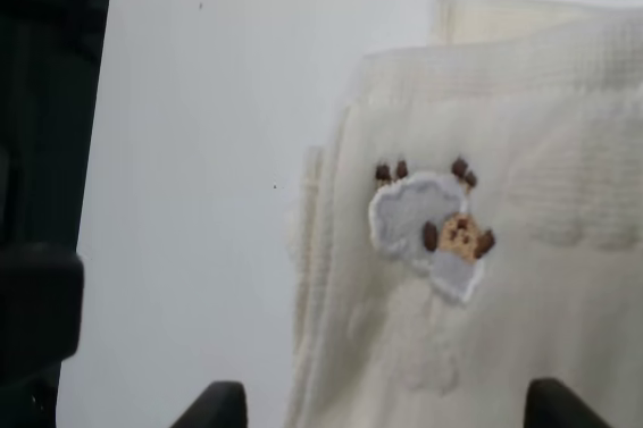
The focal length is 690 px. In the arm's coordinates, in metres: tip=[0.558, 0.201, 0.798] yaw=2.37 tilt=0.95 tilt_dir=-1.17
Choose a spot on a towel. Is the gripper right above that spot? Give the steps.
Towel: at (586, 126)
Where the gripper would land: (497, 366)
Gap right in the picture ≈ 0.018 m
Gap up in the picture ≈ 0.047 m
Picture right, in the arm's axes = (cos(yaw), sin(yaw)) = (cos(2.37), sin(2.37)) = (-0.717, 0.697)
Picture up, in the arm's axes = (-sin(yaw), cos(yaw)) = (-0.697, -0.717)
Move = gap right × picture right + gap up × picture up = 0.018 × (-0.717, 0.697) + 0.047 × (-0.697, -0.717) = (-0.046, -0.021) m
New position = tip + move = (0.558, 0.201) + (-0.046, -0.021) = (0.512, 0.180) m
Distance to move = √((-0.046)² + (-0.021)²) = 0.051 m
Lined up (within 0.02 m)? 0.051 ≥ 0.02, so no
